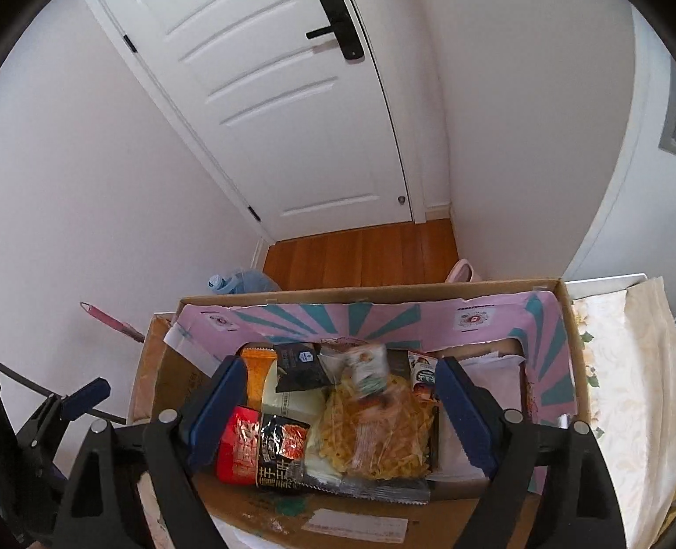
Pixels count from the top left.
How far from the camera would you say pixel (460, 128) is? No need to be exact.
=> That's 61 centimeters.
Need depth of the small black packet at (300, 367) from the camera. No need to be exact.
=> Looks like 20 centimeters.
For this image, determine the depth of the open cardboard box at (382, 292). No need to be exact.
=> Estimated at 16 centimeters.
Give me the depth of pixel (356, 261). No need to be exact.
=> Somewhere near 124 centimeters.
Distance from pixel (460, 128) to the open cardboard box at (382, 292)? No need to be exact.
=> Around 68 centimeters, point to point.
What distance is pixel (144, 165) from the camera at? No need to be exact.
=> Around 72 centimeters.
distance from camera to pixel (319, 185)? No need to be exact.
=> Roughly 113 centimeters from the viewpoint.
